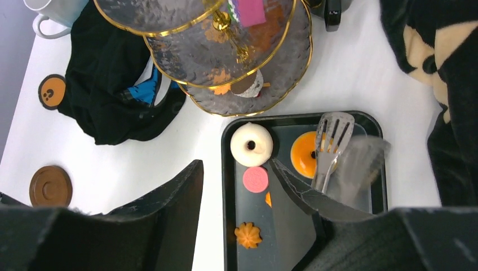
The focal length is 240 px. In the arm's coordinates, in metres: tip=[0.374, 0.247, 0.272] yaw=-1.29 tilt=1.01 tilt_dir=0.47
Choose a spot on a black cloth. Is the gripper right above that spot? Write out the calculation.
Black cloth: pixel (430, 29)
Spot straight below the gripper: (281, 161)
Error right in the picture ≈ 0.196 m
Error up in the picture ≈ 0.166 m
Picture right, in the arm's axes = (cos(yaw), sin(yaw)) = (cos(-1.29), sin(-1.29)) = (0.277, -0.961)
Picture up, in the arm's axes = (-sin(yaw), cos(yaw)) = (0.961, 0.277)
Move = error right × picture right + error up × picture up = 0.196 × (0.277, -0.961) + 0.166 × (0.961, 0.277) = (0.214, -0.142) m
Goal = tip + move = (0.374, 0.247) + (0.214, -0.142) = (0.588, 0.105) m
Distance to move = √(0.214² + (-0.142)²) = 0.257 m
Lined up (within 0.02 m)? 0.257 ≥ 0.02, so no
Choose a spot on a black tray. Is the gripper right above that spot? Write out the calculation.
Black tray: pixel (246, 208)
Spot straight below the gripper: (281, 161)
Error right in the picture ≈ -0.058 m
Error up in the picture ≈ -0.079 m
Picture right, in the arm's axes = (cos(yaw), sin(yaw)) = (cos(-1.29), sin(-1.29)) = (0.277, -0.961)
Picture up, in the arm's axes = (-sin(yaw), cos(yaw)) = (0.961, 0.277)
Move = error right × picture right + error up × picture up = -0.058 × (0.277, -0.961) + (-0.079) × (0.961, 0.277) = (-0.092, 0.034) m
Goal = tip + move = (0.374, 0.247) + (-0.092, 0.034) = (0.282, 0.281) m
Distance to move = √((-0.092)² + 0.034²) = 0.098 m
Lined up (within 0.02 m)? 0.098 ≥ 0.02, so no
